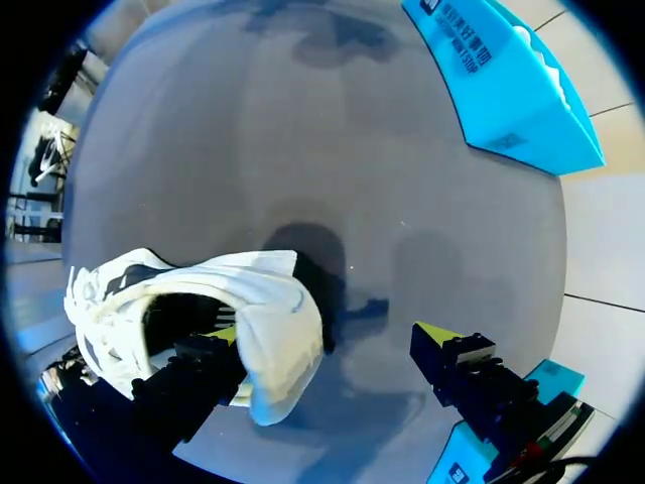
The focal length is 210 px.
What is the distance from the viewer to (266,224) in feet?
0.553

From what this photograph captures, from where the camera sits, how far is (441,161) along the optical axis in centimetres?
19.0

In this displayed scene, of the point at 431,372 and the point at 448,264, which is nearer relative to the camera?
the point at 431,372

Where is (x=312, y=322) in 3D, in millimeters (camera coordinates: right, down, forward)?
(-11, 33, 91)

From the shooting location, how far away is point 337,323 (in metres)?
0.179

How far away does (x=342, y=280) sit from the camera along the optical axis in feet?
0.585

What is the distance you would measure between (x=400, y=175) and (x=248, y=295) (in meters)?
0.165

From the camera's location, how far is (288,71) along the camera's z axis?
165mm

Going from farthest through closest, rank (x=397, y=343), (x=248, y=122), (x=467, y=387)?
(x=397, y=343), (x=248, y=122), (x=467, y=387)

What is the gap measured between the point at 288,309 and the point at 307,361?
2.4 cm

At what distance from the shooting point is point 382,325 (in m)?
0.185

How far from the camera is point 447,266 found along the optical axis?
19.3 centimetres

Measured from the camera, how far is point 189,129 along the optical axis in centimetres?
15.3

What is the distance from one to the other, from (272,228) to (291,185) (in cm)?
4.0

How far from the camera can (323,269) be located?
0.577 ft

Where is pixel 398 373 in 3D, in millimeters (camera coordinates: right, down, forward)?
(66, 133, 190)

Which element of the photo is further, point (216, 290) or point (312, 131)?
point (312, 131)

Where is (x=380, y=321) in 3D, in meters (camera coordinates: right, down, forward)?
(0.041, 0.067, 0.184)

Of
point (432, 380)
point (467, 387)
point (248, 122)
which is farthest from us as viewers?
point (248, 122)

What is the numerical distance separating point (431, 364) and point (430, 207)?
0.497 feet

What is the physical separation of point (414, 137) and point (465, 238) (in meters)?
0.118

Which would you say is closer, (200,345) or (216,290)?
(200,345)

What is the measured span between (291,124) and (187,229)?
13.5 cm
